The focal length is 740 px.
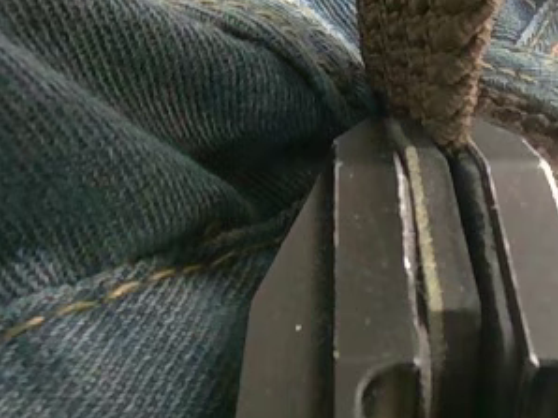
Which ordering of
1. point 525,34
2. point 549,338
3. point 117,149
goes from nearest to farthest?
point 549,338, point 117,149, point 525,34

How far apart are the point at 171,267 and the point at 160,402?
0.015 meters

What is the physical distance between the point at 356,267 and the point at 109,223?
29mm

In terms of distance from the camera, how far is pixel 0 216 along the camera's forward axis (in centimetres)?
7.2

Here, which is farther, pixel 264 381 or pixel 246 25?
pixel 246 25

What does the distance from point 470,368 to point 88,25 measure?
0.051m

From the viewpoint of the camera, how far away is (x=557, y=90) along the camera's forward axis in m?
0.097

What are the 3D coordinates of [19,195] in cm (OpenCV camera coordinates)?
(-2.4, -0.1, 7.2)

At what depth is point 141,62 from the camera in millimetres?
82

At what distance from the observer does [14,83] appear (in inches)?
2.72

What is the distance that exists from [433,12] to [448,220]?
0.019m

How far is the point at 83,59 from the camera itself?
7.8 centimetres

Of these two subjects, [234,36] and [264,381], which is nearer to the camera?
[264,381]

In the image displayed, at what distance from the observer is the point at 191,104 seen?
0.285ft

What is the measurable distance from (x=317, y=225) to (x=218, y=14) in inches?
1.45

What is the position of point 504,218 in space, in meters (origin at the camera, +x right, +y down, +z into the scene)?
(0.020, 0.001, 0.065)

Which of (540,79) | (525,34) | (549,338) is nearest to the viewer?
(549,338)

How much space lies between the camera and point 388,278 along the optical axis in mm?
61

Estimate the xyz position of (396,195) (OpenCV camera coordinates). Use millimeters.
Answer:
(11, -1, 68)

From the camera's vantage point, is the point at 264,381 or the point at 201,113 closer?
the point at 264,381

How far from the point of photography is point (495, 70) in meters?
0.099

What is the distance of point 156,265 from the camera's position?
0.083 meters
